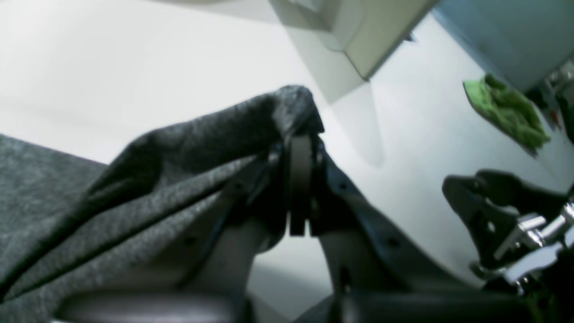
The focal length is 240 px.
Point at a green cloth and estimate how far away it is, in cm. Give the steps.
Pixel: (506, 111)
Edges: (469, 80), (547, 140)
Apparent size = √((547 − 469)² + (140 − 80)²) = 98 px
Real size ≈ 27.7 cm
Depth = focal length × real size / apparent size = 240 × 27.7 / 98 = 67.8 cm
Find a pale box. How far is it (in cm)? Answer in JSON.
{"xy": [358, 31], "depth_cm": 54.2}
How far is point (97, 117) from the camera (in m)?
0.29
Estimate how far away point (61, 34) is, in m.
0.32
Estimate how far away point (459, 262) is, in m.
0.38
